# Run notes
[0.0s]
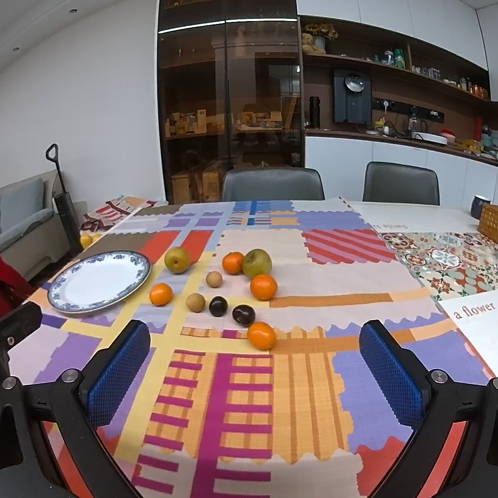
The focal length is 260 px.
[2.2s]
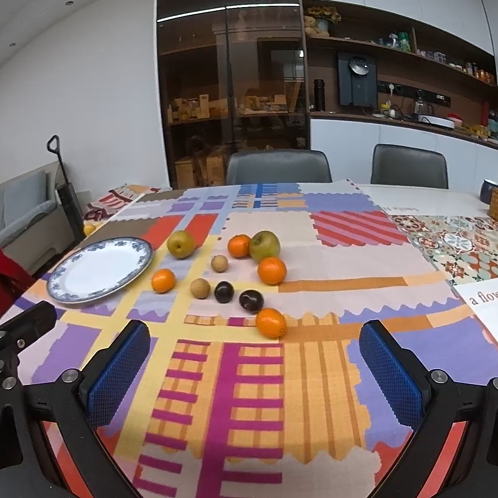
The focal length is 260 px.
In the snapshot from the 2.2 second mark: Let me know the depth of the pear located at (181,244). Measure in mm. ~413 mm
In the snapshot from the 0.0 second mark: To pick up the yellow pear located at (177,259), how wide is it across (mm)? ~48 mm
